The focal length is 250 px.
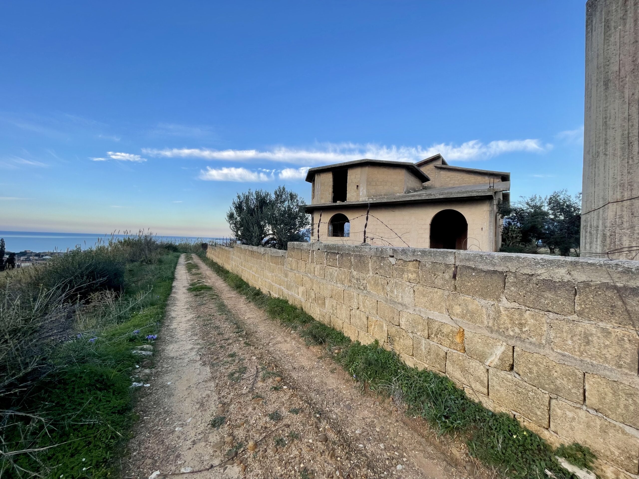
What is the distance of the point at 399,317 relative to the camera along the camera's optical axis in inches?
131

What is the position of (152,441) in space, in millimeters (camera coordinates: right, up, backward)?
(-1544, -1871, -2289)

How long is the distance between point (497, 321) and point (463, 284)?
44 cm

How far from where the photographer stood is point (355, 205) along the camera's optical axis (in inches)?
498

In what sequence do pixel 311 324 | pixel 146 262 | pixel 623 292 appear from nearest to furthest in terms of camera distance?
1. pixel 623 292
2. pixel 311 324
3. pixel 146 262

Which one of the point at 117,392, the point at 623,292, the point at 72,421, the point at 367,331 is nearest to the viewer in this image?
the point at 623,292

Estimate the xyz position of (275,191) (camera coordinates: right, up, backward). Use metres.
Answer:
(-3.01, 3.29, -17.14)

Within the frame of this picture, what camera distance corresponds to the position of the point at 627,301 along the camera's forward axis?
1.58m

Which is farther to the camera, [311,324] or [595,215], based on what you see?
[311,324]

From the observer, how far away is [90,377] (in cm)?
281

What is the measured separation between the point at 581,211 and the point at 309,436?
472cm

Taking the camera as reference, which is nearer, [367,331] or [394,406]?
[394,406]

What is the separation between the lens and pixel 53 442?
2.04m

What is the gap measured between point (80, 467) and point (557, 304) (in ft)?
12.7

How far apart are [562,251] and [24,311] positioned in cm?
1780

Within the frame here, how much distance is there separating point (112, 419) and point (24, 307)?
147 cm

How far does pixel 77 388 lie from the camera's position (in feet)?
8.46

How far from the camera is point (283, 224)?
1577cm

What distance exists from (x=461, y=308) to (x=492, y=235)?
27.4ft

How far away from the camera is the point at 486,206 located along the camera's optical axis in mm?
9031

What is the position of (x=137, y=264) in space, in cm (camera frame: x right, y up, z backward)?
(-1159, -162, -1580)

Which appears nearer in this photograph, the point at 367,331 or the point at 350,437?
the point at 350,437

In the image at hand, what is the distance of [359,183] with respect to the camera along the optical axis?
13094 mm
